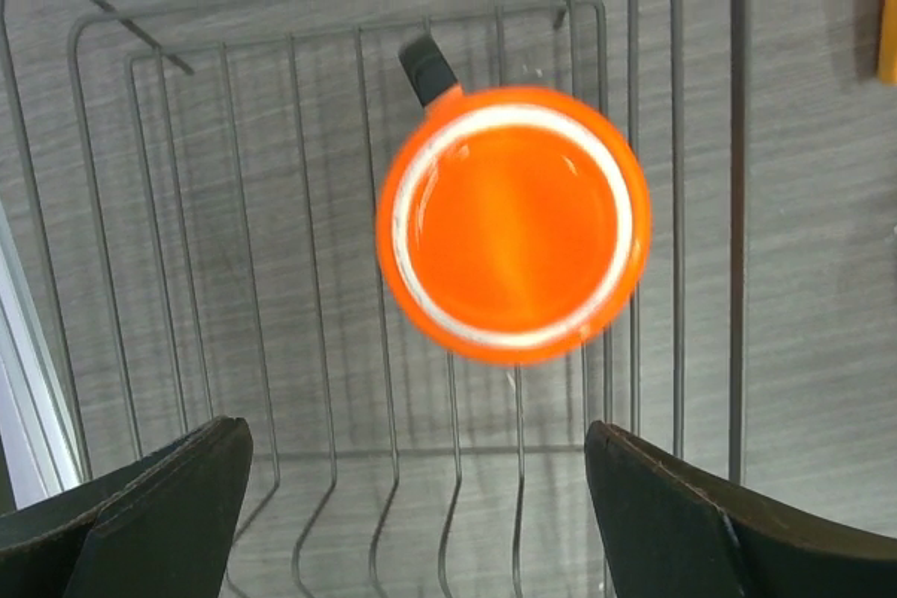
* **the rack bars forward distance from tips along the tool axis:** 13.9 centimeters
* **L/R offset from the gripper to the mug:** 2.9 centimeters right
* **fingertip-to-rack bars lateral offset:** 5.3 centimeters left
